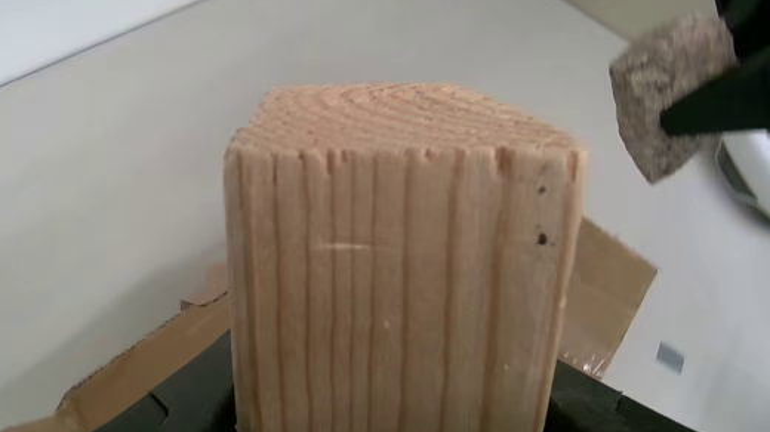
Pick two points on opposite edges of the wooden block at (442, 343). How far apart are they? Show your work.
Actual size ≈ 3.4 cm
Edge pixels: (234, 343), (556, 343)
Size in the image = 556 - 234 = 322 px
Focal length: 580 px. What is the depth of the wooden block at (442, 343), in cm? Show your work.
Depth = focal length × actual size / size in the image = 580 × 3.4 / 322 = 6.1 cm
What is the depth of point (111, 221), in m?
0.47
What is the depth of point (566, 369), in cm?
8.2
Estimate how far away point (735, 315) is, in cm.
56.2
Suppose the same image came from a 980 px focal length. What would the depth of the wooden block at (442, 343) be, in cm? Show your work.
Depth = focal length × actual size / size in the image = 980 × 3.4 / 322 = 10.3 cm
